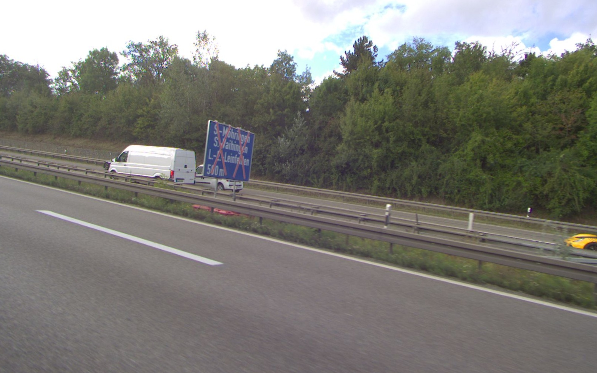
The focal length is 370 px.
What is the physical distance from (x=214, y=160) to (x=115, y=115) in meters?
40.4

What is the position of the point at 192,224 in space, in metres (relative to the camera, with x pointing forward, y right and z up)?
(10.59, -3.04, -1.05)

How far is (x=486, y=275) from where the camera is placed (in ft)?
26.4

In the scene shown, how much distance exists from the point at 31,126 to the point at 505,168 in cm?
6355

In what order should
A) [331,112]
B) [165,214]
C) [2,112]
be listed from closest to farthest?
[165,214] → [331,112] → [2,112]

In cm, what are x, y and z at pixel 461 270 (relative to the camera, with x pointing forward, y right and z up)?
(827, 358, -177)

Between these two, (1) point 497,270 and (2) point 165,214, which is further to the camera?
(2) point 165,214

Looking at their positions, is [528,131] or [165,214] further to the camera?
[528,131]

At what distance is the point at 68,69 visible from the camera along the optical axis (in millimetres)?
65001

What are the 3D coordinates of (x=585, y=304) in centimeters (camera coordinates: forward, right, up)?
(713, 537, -213)

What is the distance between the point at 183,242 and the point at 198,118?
1418 inches

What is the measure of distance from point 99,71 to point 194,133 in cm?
3258

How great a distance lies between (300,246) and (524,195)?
23.0 meters

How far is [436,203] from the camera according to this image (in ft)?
94.8

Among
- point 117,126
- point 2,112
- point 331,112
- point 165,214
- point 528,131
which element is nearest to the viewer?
point 165,214

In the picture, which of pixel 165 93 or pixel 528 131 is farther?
pixel 165 93

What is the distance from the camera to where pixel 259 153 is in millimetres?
36076

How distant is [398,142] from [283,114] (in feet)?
38.3

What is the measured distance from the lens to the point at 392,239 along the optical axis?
8860 mm

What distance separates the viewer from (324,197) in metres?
29.5

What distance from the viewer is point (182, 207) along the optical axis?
40.5 ft

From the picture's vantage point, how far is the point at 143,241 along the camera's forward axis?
23.7 feet

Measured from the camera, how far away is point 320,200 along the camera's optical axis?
2684 centimetres
